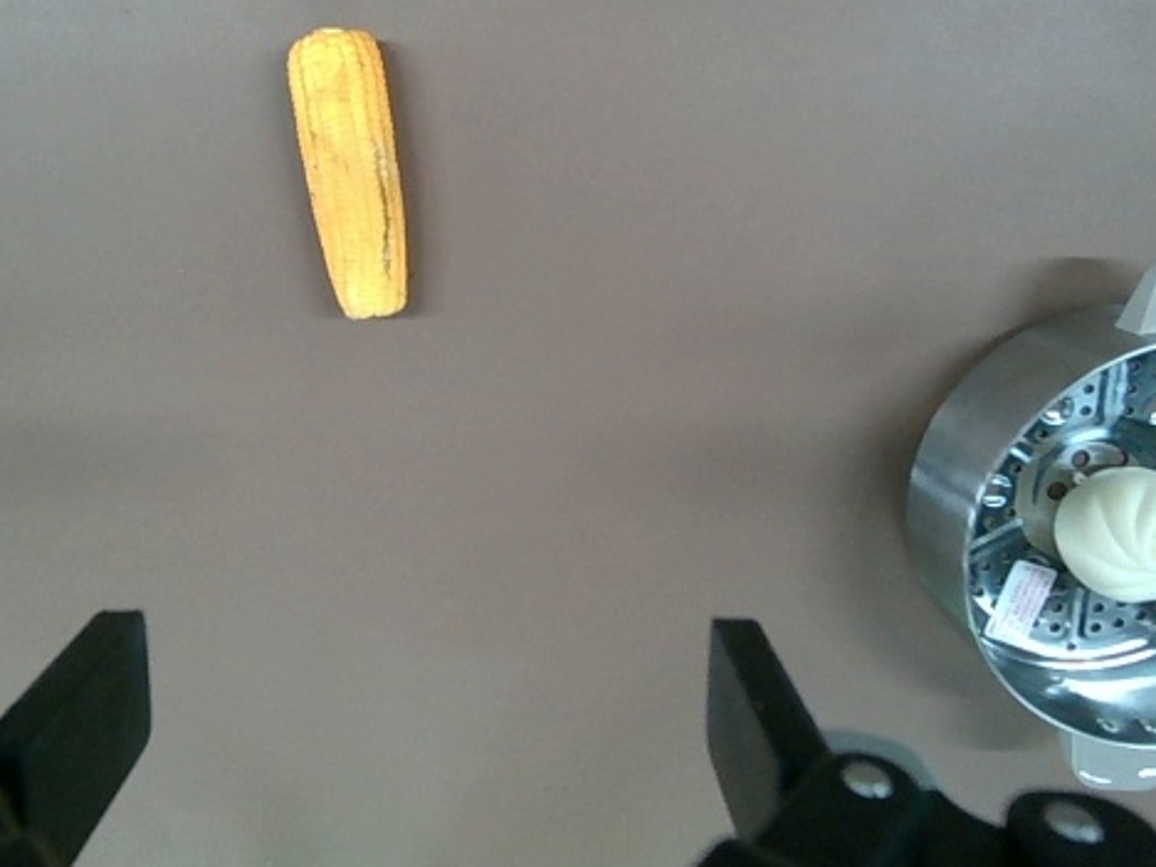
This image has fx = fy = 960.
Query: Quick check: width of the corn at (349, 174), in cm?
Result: 5.1 centimetres
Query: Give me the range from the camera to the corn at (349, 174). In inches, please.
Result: 19.6 inches
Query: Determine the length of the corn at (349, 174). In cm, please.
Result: 15.3 centimetres
